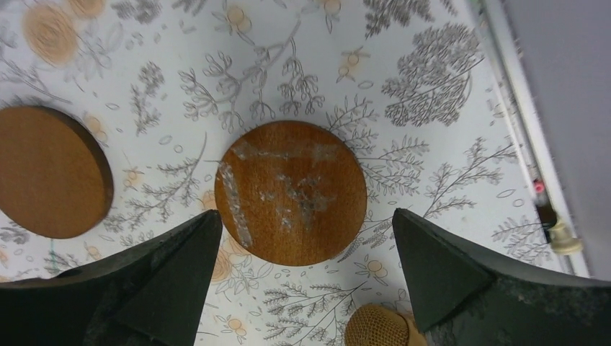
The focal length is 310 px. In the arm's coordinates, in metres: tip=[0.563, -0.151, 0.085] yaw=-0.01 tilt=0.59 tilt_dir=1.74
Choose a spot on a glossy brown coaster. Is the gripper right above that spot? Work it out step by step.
Glossy brown coaster: pixel (291, 192)
Spot straight below the gripper: (319, 175)
Offset right in the image: about -0.020 m
Offset up in the image: about -0.014 m
Image right, in the arm's axes = (cos(yaw), sin(yaw)) = (cos(-0.01), sin(-0.01)) = (1.000, -0.010)
Image up, in the arm's axes = (-sin(yaw), cos(yaw)) = (0.010, 1.000)
Move = offset right * image right + offset up * image up = -0.020 * (1.000, -0.010) + (-0.014) * (0.010, 1.000) = (-0.020, -0.014) m
Target = tip + move = (0.563, -0.151) + (-0.020, -0.014) = (0.543, -0.165) m
Length of the move = sqrt((-0.020)^2 + (-0.014)^2) = 0.024 m
Lined up (within 0.02 m)? 0.024 >= 0.02, so no
